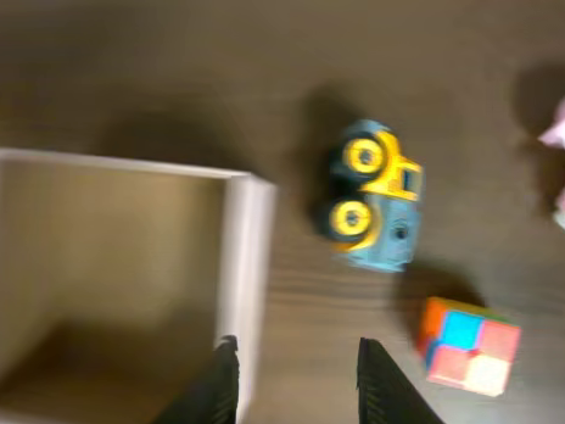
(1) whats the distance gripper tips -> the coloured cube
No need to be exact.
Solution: about 22cm
